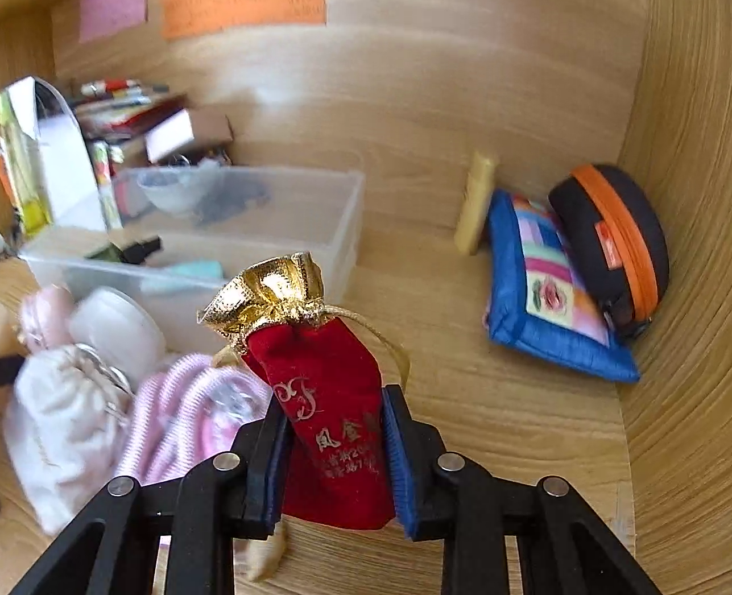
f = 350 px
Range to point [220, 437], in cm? 15.7 cm
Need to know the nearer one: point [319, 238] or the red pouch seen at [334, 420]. The red pouch seen at [334, 420]
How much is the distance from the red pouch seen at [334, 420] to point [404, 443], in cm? 2.1 cm
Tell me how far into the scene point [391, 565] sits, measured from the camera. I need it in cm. 13.4 cm
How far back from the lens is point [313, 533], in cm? 14.3 cm
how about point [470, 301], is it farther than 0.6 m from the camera No
